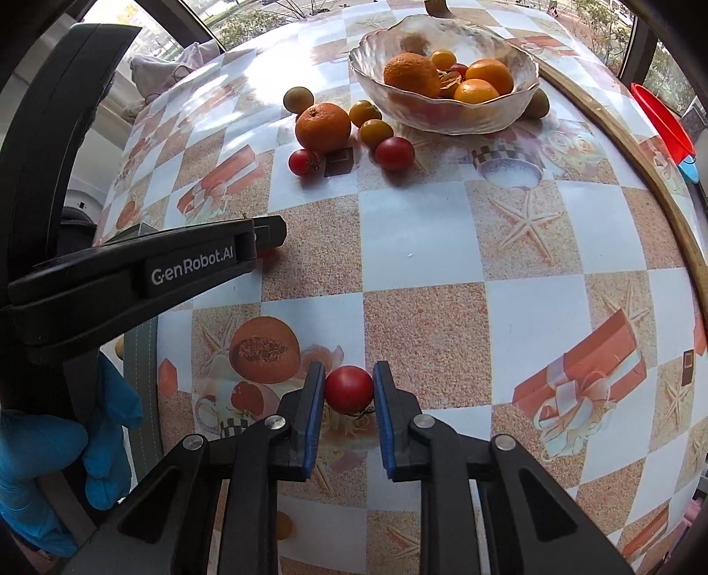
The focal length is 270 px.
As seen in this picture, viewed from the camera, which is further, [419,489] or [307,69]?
[307,69]

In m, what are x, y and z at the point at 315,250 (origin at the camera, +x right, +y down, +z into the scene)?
(-0.019, -0.031, 0.161)

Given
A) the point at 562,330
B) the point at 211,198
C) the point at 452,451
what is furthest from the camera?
the point at 211,198

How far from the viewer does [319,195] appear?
0.168 m

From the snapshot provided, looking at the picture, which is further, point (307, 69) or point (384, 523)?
point (307, 69)

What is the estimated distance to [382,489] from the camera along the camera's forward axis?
12.4 cm

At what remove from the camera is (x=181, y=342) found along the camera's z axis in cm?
18.3

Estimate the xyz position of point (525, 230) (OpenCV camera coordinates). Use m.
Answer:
(0.101, -0.041, 0.126)

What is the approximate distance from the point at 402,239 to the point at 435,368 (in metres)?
0.072

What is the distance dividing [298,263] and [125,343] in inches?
6.10

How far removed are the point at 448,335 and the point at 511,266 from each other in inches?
2.03

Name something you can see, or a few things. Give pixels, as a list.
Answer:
- red dish (659, 115)

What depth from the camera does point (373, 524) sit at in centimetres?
12.0

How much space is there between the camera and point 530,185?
0.421 feet

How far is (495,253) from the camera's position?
0.426ft

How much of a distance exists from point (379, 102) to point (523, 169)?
99 mm

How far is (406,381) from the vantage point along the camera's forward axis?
13.3 cm

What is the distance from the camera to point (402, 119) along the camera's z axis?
0.138m
